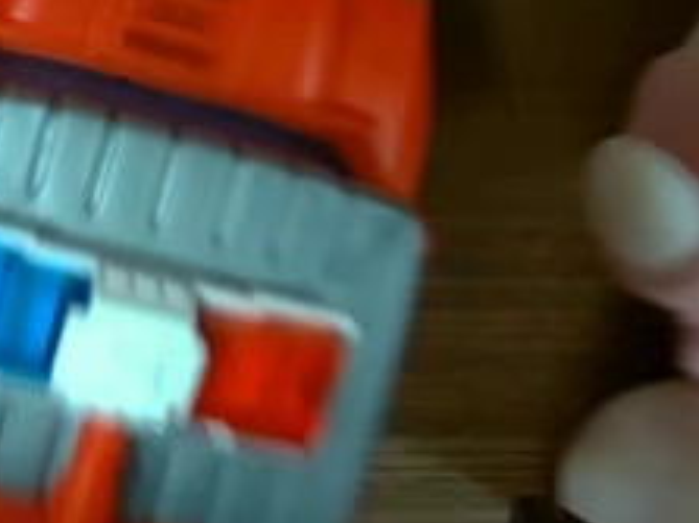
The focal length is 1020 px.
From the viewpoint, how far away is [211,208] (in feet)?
0.226

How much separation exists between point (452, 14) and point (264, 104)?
5.8cm

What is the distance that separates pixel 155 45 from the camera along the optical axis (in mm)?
82

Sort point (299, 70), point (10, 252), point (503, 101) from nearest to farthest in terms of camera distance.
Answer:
point (10, 252) → point (299, 70) → point (503, 101)

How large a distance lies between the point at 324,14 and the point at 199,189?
0.091 ft

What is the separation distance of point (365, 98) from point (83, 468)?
0.138 ft

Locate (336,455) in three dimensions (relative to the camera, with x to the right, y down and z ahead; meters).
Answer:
(-0.001, 0.014, 0.075)

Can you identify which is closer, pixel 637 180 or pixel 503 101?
pixel 637 180

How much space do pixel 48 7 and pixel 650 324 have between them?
0.108 metres

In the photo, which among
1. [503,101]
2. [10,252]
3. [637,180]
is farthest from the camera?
[503,101]

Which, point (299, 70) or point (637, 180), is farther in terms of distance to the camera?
point (637, 180)

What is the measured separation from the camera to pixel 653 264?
0.121 meters

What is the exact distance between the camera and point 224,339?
68 millimetres

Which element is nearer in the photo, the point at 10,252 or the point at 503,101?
the point at 10,252

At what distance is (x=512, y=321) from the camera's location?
15.5 cm

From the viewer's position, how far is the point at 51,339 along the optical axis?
0.065 m

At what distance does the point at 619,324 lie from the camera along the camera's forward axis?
15.9 centimetres

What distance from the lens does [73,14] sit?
0.263ft

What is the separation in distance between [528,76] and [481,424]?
5.2 cm

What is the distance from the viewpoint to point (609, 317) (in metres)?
0.159

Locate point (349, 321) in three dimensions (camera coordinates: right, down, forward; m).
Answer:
(0.000, 0.004, 0.072)

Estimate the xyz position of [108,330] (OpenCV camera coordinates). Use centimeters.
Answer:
(-1.5, 0.4, 6.4)
